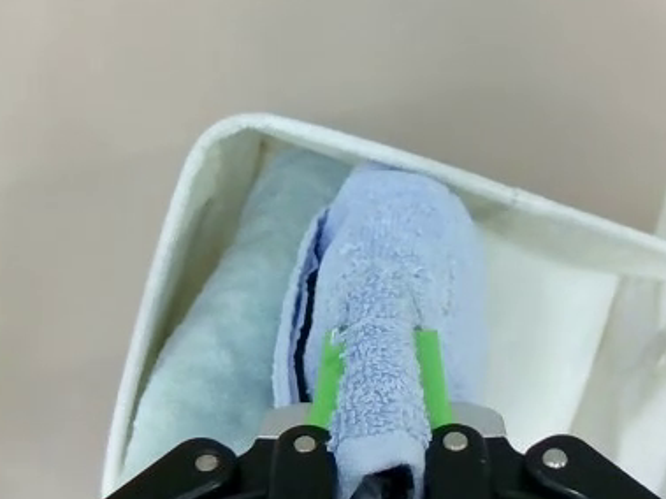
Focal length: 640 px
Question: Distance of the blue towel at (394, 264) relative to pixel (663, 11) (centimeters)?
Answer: 35.7

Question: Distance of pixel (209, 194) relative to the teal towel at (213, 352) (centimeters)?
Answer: 7.8

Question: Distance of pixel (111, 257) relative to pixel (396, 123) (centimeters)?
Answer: 20.6

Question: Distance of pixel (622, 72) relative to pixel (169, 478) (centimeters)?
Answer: 40.0

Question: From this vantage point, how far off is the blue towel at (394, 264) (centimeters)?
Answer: 16.0

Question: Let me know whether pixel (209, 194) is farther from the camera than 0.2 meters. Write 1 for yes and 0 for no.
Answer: 1

